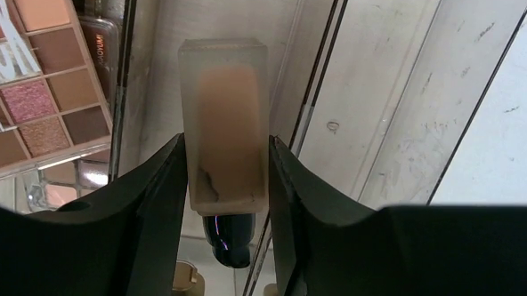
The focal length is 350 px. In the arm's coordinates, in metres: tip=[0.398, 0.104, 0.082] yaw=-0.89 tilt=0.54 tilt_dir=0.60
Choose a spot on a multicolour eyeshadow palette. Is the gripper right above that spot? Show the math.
Multicolour eyeshadow palette: pixel (33, 105)
Where the gripper would land: (229, 144)
Error right in the image ~ -0.085 m
Error up in the image ~ 0.015 m
Image right, in the arm's axes = (cos(yaw), sin(yaw)) = (cos(-0.89), sin(-0.89)) = (0.629, -0.777)
Image up, in the arm's axes = (-sin(yaw), cos(yaw)) = (0.777, 0.629)
Move = error right * image right + error up * image up = -0.085 * (0.629, -0.777) + 0.015 * (0.777, 0.629) = (-0.042, 0.075) m
Target = tip + move = (0.398, 0.104) + (-0.042, 0.075) = (0.356, 0.179) m
Distance to move = sqrt((-0.042)**2 + 0.075**2) = 0.086 m
Lined up (within 0.02 m)? 0.086 >= 0.02, so no
